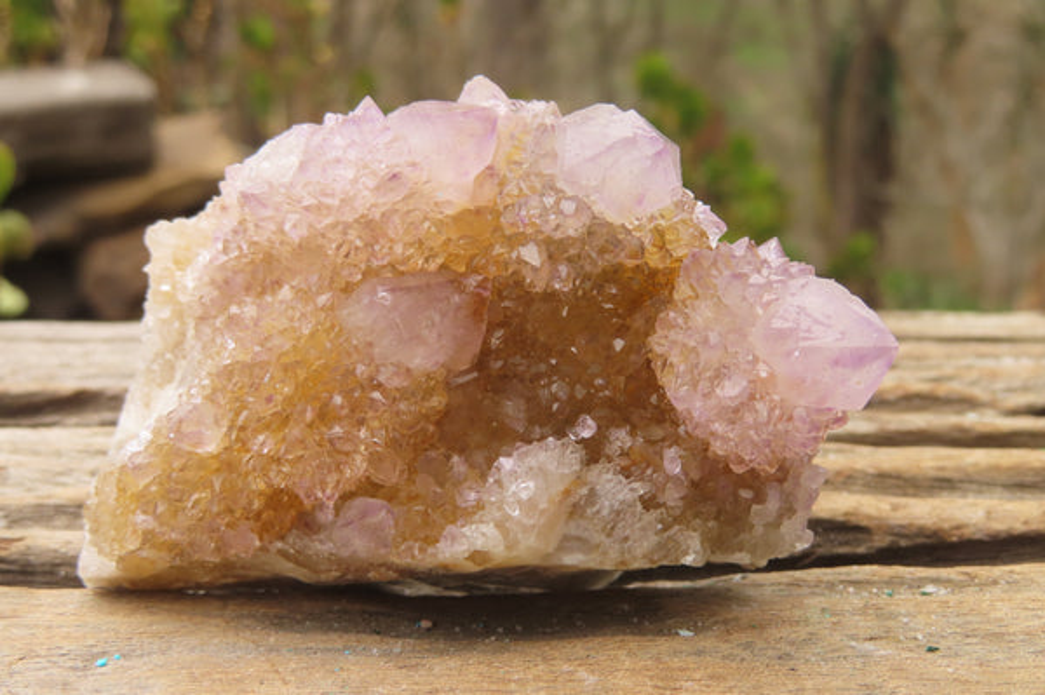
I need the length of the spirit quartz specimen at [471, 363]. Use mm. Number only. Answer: 103
